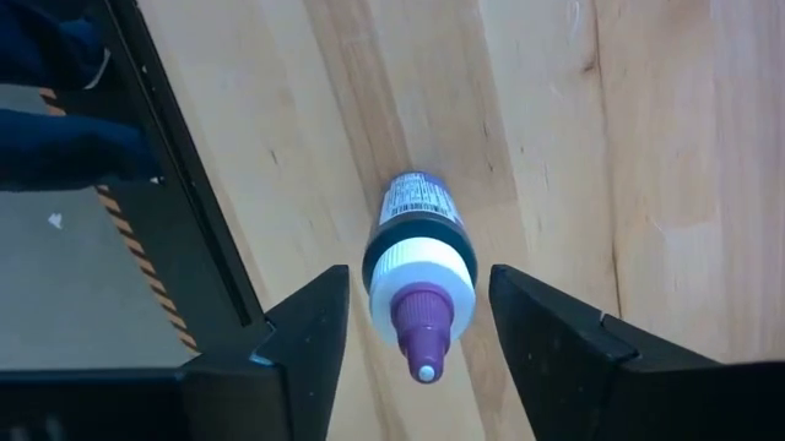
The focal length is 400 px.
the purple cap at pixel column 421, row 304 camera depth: 8.9 cm
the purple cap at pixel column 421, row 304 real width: 1.1 cm
